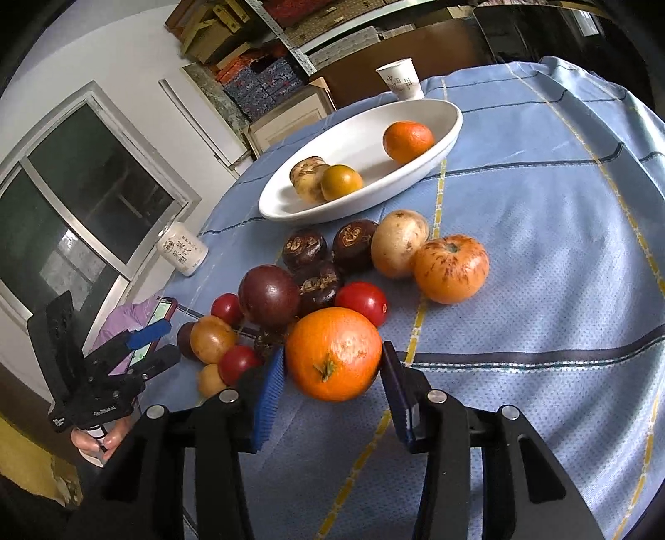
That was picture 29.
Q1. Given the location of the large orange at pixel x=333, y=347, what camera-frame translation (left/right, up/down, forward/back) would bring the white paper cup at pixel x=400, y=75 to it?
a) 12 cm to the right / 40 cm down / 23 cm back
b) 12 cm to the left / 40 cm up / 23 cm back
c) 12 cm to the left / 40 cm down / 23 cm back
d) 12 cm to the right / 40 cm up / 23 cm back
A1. c) 12 cm to the left / 40 cm down / 23 cm back

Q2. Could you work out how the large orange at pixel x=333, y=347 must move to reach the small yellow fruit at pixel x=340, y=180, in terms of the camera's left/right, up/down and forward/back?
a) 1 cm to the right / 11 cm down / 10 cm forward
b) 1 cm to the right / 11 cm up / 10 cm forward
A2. b) 1 cm to the right / 11 cm up / 10 cm forward

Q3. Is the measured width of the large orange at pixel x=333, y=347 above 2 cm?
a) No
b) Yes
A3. b) Yes

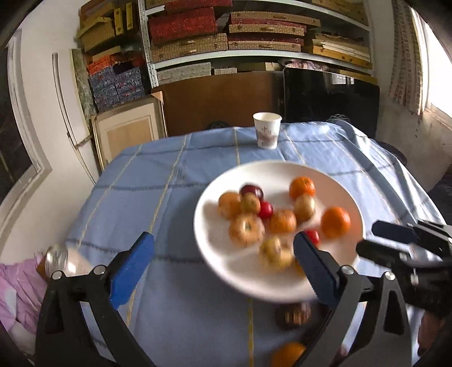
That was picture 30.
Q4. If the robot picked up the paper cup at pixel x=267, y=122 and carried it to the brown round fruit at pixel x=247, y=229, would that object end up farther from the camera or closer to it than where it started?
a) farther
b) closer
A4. b) closer

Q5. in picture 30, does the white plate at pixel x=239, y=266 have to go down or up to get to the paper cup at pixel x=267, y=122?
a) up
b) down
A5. a) up

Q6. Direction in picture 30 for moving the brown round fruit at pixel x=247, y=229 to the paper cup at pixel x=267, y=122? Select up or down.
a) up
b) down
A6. a) up

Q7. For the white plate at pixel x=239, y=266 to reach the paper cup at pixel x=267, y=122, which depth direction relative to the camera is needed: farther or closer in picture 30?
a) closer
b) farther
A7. b) farther

